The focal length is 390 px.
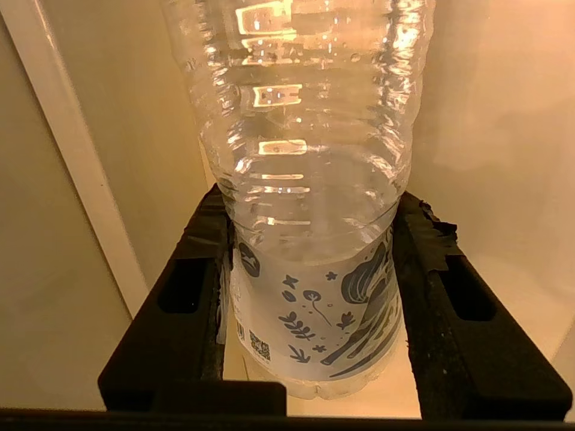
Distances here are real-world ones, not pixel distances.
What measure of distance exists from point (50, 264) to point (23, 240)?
0.038ft

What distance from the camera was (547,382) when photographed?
6.3 centimetres

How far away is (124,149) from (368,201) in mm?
74

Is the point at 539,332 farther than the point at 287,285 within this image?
Yes

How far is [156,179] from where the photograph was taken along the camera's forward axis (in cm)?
13.4

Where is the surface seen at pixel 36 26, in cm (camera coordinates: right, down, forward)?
(-5.7, -4.3, 8.6)

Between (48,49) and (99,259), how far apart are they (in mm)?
65

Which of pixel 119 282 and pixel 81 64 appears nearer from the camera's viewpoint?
pixel 81 64

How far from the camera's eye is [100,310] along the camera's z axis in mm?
127

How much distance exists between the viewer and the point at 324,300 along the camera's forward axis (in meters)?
0.110

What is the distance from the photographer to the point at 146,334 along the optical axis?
0.227 ft

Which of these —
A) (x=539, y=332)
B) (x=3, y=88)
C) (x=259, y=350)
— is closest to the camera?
(x=3, y=88)

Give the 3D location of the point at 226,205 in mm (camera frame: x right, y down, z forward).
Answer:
(-17, -3, 108)

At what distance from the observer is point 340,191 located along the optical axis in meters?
0.101

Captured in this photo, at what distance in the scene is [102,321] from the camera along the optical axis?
12.9cm

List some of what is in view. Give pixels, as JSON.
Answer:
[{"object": "bottle", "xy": [310, 180]}]

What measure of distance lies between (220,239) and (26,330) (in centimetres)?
5.7

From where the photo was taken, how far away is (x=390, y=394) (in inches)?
9.83
